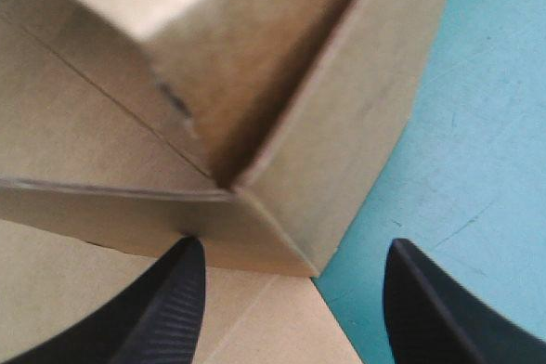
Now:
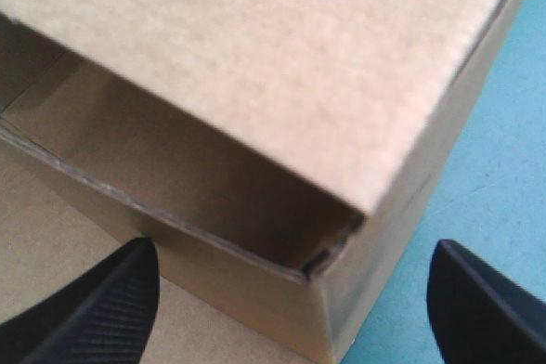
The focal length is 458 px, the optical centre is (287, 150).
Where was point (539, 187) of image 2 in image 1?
[540, 46]
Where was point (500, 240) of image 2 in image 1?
[499, 100]
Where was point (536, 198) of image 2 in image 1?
[537, 57]
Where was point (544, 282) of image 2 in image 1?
[542, 136]
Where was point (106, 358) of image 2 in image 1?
on the gripper
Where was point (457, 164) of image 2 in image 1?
[458, 30]
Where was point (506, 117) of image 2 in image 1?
out of view
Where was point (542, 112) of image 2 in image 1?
out of view
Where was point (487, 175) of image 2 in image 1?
[489, 37]
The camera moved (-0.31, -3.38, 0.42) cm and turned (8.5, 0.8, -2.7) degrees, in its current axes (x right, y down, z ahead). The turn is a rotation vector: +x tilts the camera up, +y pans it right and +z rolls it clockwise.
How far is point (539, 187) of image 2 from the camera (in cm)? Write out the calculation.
Match in image 1: (540, 46)
Lens distortion: small
With the camera's turn undone = (540, 46) rotated by (-8.5, -0.8, 2.7) degrees = (530, 128)
Parallax in y = 128 - 187 = -59 px
Pixels from centre = 128 - 150 = -22 px
Depth = (focal length × move down - pixels from centre × move ahead) / parallax = (458 × (-3.38) - (-22) × 0.42) / (-59) = (-1548.04 - (-9.24)) / (-59) = -1538.8 / (-59) = 26.1 cm
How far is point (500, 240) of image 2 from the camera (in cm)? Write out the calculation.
Match in image 1: (499, 100)
Lens distortion: small
With the camera's turn undone = (499, 100) rotated by (-8.5, -0.8, 2.7) degrees = (491, 178)
Parallax in y = 178 - 240 = -62 px
Pixels from centre = 178 - 150 = 28 px
Depth = (focal length × move down - pixels from centre × move ahead) / parallax = (458 × (-3.38) - 28 × 0.42) / (-62) = (-1548.04 - 11.76) / (-62) = -1559.8 / (-62) = 25.2 cm
